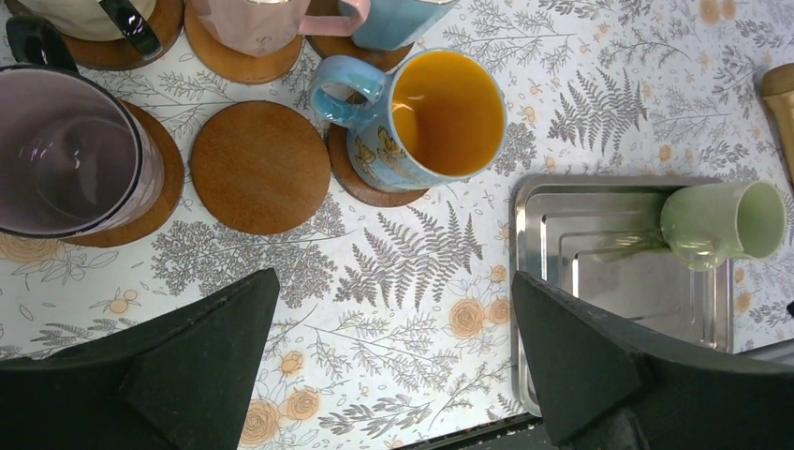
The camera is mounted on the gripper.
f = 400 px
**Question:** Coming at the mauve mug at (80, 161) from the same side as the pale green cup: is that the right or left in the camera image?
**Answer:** right

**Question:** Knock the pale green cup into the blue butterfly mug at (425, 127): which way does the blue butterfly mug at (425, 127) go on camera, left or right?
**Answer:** left

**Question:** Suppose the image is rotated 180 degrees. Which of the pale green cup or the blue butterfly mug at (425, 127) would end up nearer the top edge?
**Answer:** the pale green cup

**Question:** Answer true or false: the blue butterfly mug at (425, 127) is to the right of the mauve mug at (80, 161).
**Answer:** true

